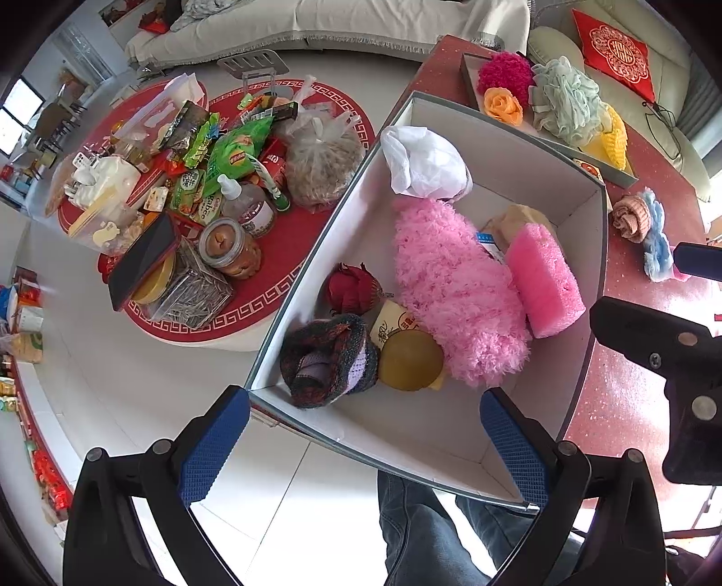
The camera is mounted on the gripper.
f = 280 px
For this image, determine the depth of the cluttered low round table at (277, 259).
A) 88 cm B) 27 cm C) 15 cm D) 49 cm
D
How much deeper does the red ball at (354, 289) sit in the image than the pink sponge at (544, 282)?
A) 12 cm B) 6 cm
B
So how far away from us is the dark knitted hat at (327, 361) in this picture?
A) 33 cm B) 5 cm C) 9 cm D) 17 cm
D
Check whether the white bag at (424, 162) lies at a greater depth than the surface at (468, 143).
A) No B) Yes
A
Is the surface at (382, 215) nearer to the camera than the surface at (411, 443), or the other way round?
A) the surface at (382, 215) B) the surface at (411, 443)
B
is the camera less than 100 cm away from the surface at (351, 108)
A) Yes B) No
A
